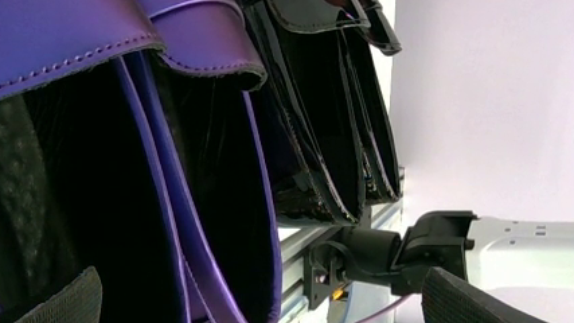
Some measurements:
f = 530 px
How far is the purple shoe @ (241, 264) displaced sideways from the gripper fingers? Report lengths in centimetres. Answer in JSON. Use signs: + is right.
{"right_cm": -1.1}
